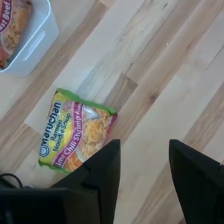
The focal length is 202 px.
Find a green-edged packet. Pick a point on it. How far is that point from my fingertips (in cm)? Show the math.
Where the fingertips would meet: at (144, 149), depth ≈ 11.0 cm
Green-edged packet: at (75, 132), depth ≈ 34.8 cm
Ahead = object depth − fingertip depth = 34.8 − 11.0 = 23.8 cm
Right of the fingertips ≈ -9.7 cm
Down from the fingertips ≈ 1.2 cm
Total distance = √(ahead² + right² + down²) = √(23.8² + (-9.7)² + 1.2²) = 25.7 cm
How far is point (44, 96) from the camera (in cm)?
37.8
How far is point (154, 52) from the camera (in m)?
0.392
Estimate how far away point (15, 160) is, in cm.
37.3
